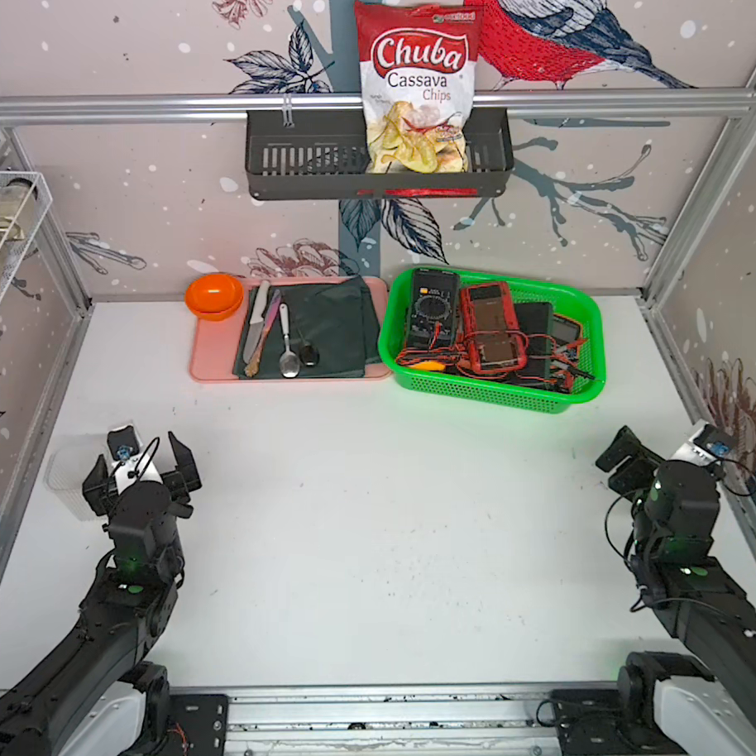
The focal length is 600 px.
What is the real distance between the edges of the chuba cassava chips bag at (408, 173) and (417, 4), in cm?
22.9
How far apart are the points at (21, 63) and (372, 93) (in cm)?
53.9
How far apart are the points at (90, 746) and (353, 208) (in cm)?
90.6
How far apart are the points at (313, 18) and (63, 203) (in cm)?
57.0
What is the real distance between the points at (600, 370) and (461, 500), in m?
0.316
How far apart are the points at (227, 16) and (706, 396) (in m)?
1.054
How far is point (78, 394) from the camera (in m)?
1.087
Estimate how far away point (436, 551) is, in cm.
90.1
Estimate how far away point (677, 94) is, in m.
0.963
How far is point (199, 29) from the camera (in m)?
0.894
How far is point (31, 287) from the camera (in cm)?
111.6
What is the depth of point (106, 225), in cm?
116.6
